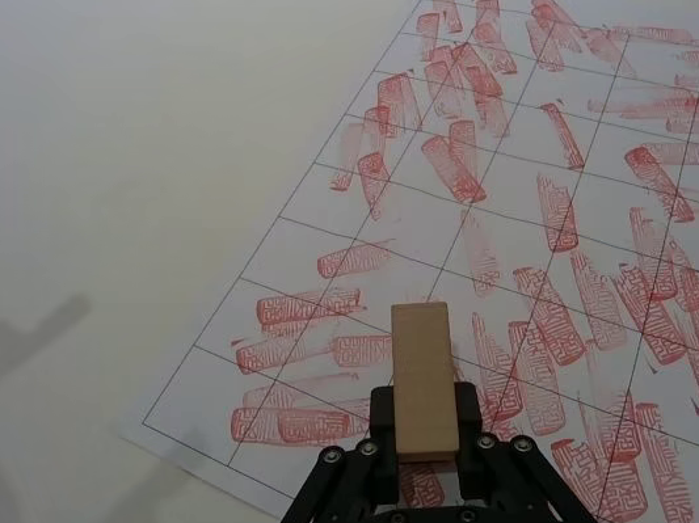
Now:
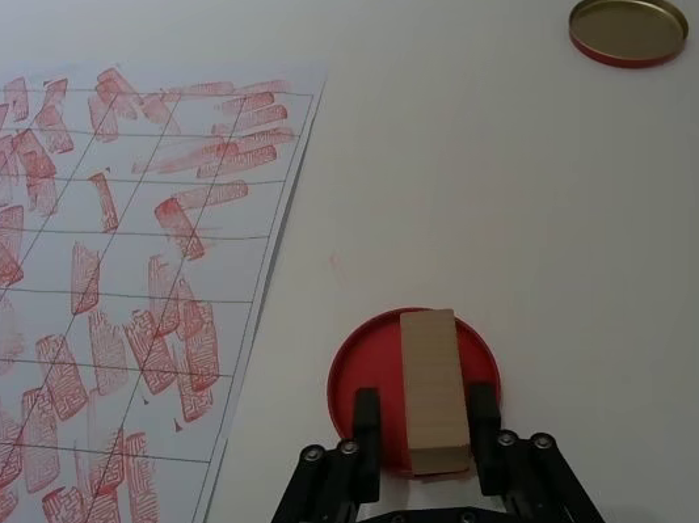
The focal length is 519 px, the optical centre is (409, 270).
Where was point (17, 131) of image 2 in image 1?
[455, 43]
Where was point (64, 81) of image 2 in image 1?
[495, 0]
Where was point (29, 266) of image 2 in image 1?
[491, 188]
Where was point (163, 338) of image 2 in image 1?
[660, 303]
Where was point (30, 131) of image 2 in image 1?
[469, 46]
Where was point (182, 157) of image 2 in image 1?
[647, 105]
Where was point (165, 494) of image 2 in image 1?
[698, 484]
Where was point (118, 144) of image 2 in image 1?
[568, 77]
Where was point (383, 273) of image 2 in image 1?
out of view
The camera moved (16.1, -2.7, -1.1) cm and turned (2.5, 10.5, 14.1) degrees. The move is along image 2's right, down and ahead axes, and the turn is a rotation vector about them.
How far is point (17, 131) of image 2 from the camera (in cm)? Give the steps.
In image 1: (455, 43)
Lens distortion: small
Without the rotation = (455, 43) rotated by (-2.5, -10.5, -14.1) degrees = (307, 75)
Parallax in x = 307 - 17 = 290 px
Pixels from centre = 307 - 409 = -102 px
Depth = (focal length × move right - pixels from centre × move ahead) / parallax = (519 × 16.1 - (-102) × (-1.1)) / 290 = (8355.9 - 112.2) / 290 = 8243.7 / 290 = 28.4 cm
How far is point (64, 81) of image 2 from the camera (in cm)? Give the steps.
In image 1: (495, 0)
Lens distortion: small
Without the rotation = (495, 0) rotated by (-2.5, -10.5, -14.1) degrees = (335, 28)
Parallax in x = 335 - 64 = 271 px
Pixels from centre = 335 - 409 = -74 px
Depth = (focal length × move right - pixels from centre × move ahead) / parallax = (519 × 16.1 - (-74) × (-1.1)) / 271 = (8355.9 - 81.4) / 271 = 8274.5 / 271 = 30.5 cm
